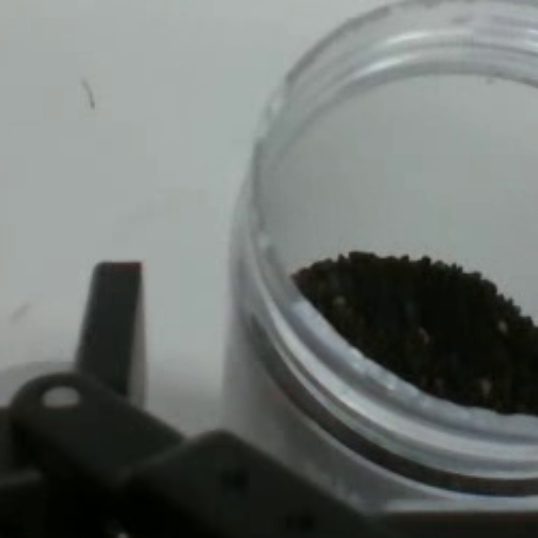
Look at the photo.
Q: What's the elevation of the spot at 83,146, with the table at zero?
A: Roughly 0.0 cm
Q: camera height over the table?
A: Roughly 30.9 cm
